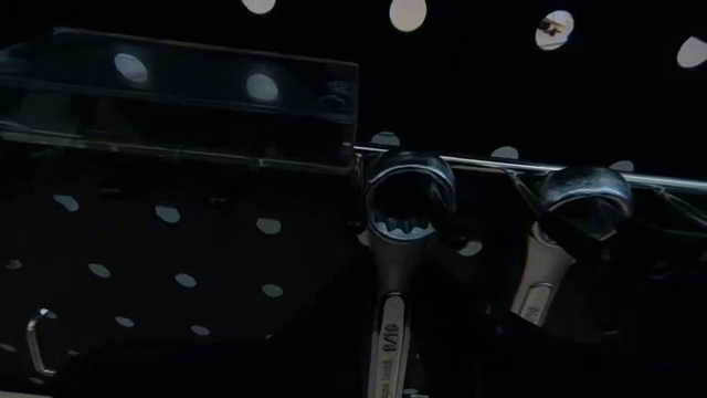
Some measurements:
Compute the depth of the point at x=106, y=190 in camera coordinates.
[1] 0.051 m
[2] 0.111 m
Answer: [2]
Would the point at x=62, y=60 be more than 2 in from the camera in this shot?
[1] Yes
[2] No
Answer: [1]
